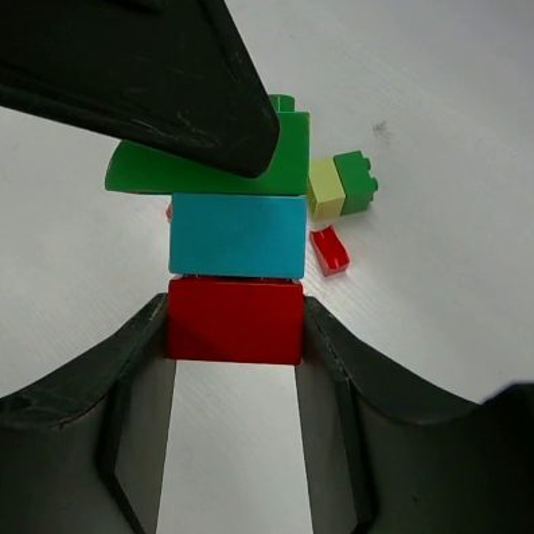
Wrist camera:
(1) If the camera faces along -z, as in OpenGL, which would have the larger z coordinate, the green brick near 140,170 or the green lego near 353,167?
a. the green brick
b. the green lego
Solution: a.
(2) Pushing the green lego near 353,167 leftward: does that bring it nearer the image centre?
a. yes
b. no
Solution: a.
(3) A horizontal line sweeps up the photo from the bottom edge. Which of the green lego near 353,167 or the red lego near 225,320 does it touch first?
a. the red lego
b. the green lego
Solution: a.
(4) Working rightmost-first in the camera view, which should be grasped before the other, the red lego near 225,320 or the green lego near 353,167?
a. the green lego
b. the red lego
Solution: a.
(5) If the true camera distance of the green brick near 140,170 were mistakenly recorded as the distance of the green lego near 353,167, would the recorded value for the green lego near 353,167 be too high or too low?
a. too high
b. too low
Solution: b.
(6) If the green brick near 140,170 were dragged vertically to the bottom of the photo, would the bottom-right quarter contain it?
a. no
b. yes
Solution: a.
